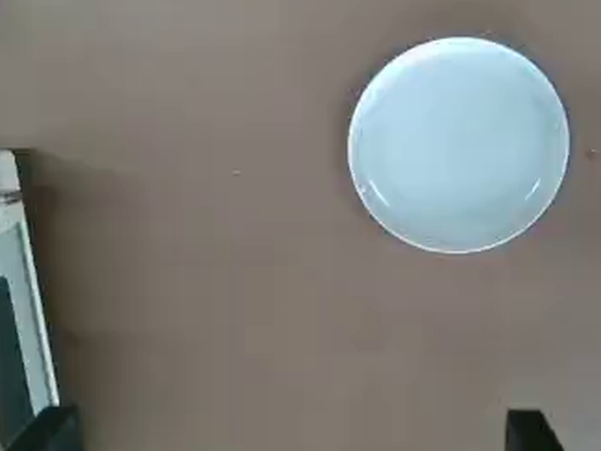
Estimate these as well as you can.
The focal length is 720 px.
**Question:** What distance separates the point at 28,366 from the camera in cm? Return JSON.
**Answer:** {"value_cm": 64}

**Question:** From the point at 26,259, how far is the point at 28,366 in cm? Return JSON.
**Answer:** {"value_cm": 9}

**Question:** Give me the depth of the point at 6,217. Measure in cm. Return JSON.
**Answer:** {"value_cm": 61}

**Question:** Measure the point at 405,130 to the point at 6,217, straight line. Measure in cm. Return JSON.
**Answer:** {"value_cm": 34}

**Question:** I'm trying to tell which is farther from the camera, the point at 376,424 or the point at 405,130. Return JSON.
**Answer:** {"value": "point at 376,424"}

**Question:** Please tell me the depth of the point at 26,259 as seen from the camera. Measure in cm. Return JSON.
**Answer:** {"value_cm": 65}

**Question:** distance camera the point at 233,30
Measure in cm. Return JSON.
**Answer:** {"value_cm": 61}

